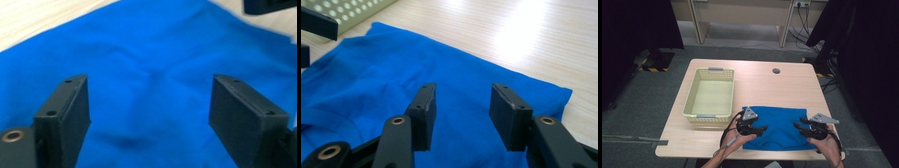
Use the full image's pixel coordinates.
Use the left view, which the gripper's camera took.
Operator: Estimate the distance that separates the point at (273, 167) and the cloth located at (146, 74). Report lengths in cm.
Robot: A straight line from the point at (273, 167) to the cloth located at (146, 74) would be 13.7 centimeters long.
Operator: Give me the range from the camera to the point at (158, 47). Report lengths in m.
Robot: Measured from the camera, the point at (158, 47) is 0.227 meters away.
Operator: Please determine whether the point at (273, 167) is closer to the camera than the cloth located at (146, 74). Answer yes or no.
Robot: Yes.
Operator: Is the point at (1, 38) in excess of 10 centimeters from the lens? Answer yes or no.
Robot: Yes.
